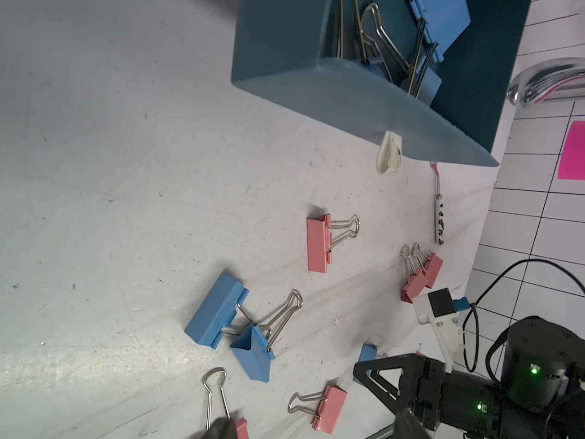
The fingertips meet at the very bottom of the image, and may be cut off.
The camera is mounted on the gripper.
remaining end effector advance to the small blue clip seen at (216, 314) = 12.3 centimeters.
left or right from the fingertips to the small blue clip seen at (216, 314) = Left.
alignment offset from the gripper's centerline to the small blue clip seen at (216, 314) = Left by 6.8 centimeters; down by 5.2 centimeters.
